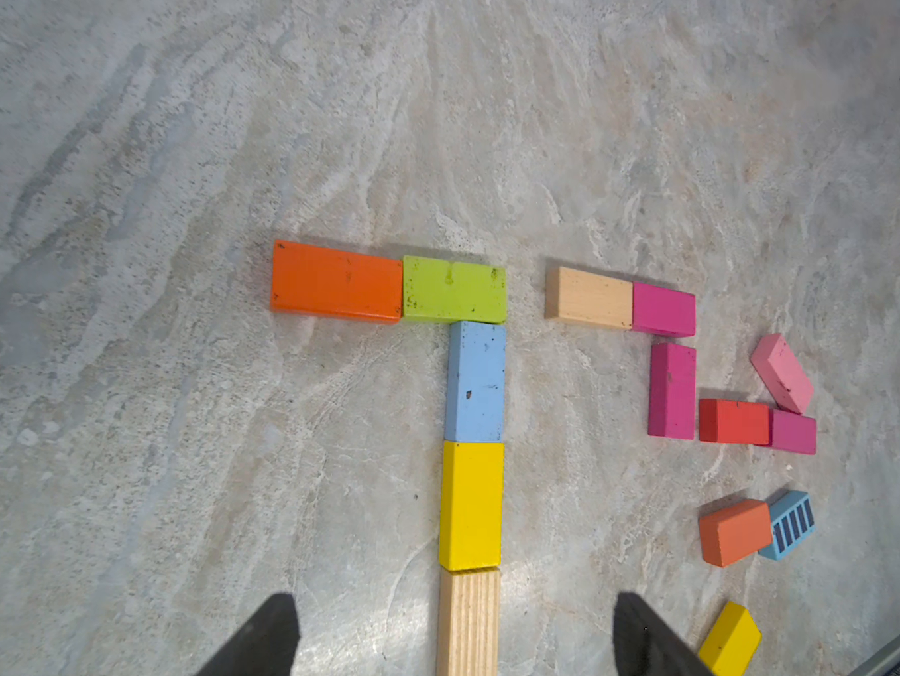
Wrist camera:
Query: What left-right shift would put the TCP in line with the orange block at (327,282) in centimeters? Tell me briefly.
Result: 6.1 cm to the left or so.
Query: Which is closer to the gripper's jaws: the magenta stem block at (672,401), or the pink block at (773,359)? Answer in a sentence.
Result: The magenta stem block is nearest.
Query: Measure the sideways offset of the striped blue block at (791,509) from the jaws. [centimeters] Tell me briefly.
Result: 26.2 cm to the right, approximately.
Query: Measured only along the gripper's pointing direction, how far away from the fingertips is the striped blue block at (791,509) in centimeters? Tell me briefly.
Result: Approx. 19.8 cm.
